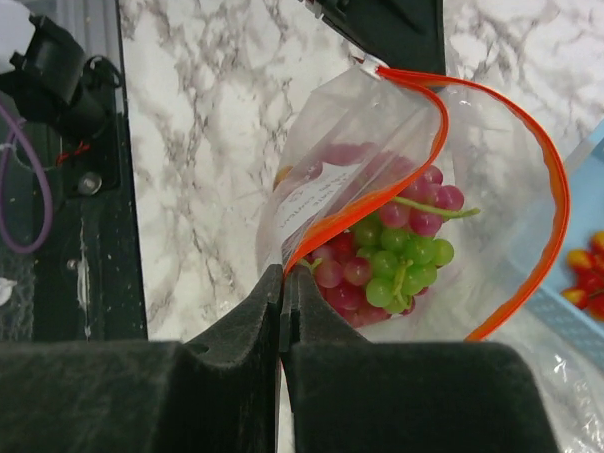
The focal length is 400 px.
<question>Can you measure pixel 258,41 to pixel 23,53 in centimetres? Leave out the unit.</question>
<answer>27.8</answer>
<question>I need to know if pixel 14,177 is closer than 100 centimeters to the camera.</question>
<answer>Yes.</answer>
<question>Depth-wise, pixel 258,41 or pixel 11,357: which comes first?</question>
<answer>pixel 11,357</answer>
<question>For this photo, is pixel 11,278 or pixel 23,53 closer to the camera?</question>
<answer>pixel 23,53</answer>
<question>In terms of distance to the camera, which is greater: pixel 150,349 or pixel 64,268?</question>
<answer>pixel 64,268</answer>
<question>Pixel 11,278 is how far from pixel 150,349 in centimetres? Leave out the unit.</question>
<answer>53.8</answer>
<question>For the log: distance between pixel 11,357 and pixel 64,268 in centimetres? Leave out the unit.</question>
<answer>49.3</answer>
